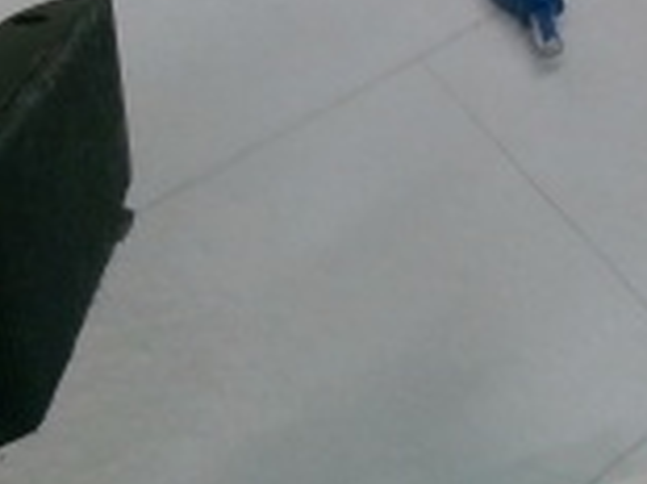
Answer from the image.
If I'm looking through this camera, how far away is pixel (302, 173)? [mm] Depth: 193 mm.
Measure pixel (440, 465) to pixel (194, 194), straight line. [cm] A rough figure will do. 7 cm
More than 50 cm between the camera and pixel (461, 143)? no
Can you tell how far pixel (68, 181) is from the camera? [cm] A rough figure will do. The camera is 9 cm from pixel (68, 181).
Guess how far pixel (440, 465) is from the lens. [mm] Around 167 mm.
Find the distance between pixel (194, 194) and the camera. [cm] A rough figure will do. About 19 cm from the camera.
